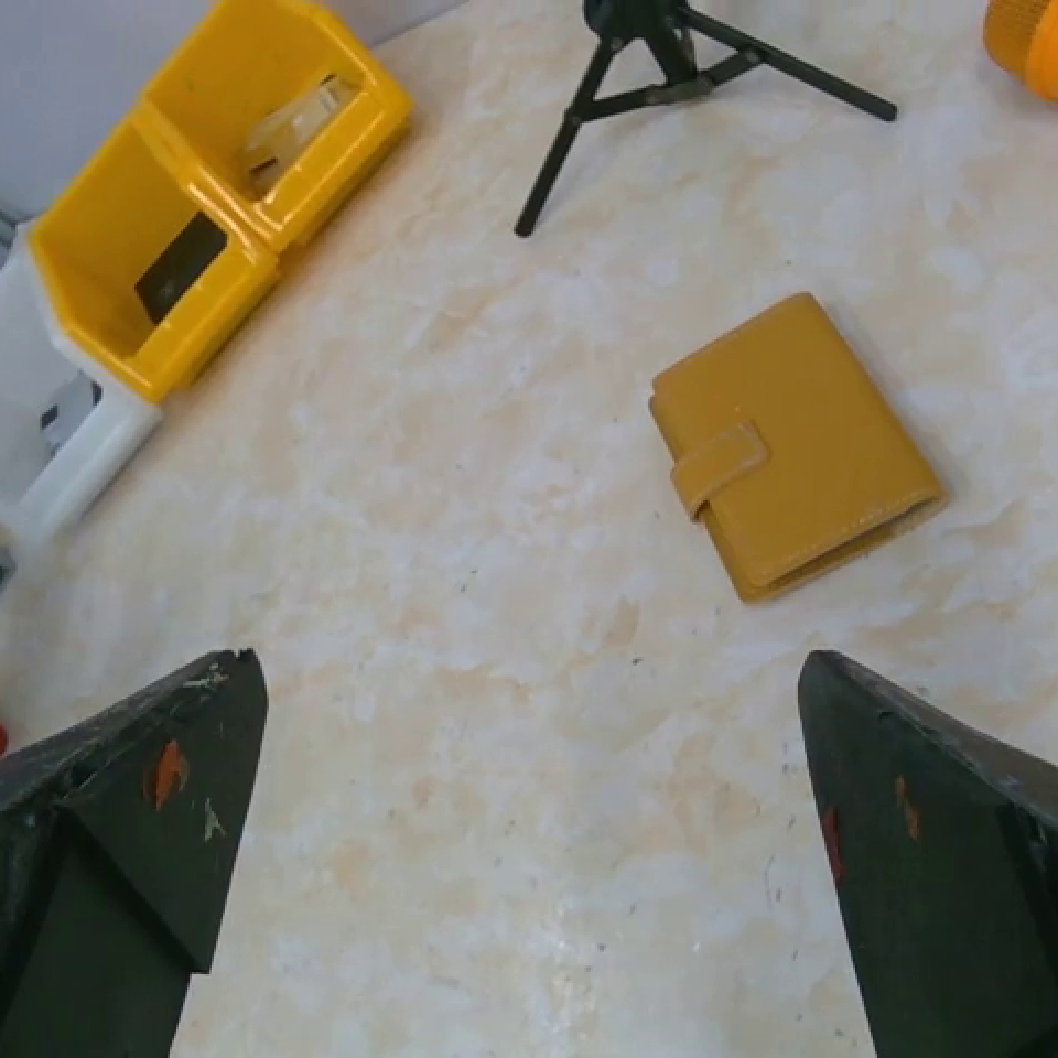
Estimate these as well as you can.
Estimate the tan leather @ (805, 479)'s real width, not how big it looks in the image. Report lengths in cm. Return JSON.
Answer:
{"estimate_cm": 8.1}
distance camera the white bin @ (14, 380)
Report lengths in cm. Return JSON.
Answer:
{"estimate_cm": 68.5}
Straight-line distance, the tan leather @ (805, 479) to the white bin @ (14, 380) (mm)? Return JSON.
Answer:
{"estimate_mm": 598}
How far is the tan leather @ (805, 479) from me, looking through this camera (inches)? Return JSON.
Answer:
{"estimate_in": 13.3}
